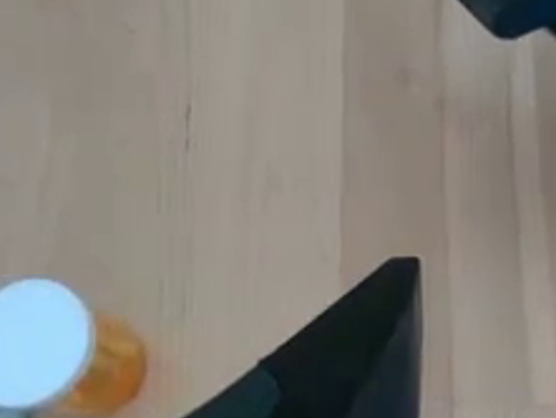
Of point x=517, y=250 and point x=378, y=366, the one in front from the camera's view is point x=378, y=366.
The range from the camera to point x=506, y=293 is 35 cm.
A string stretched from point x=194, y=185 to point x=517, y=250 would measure 15 cm.
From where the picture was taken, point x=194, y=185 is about 40 cm away.
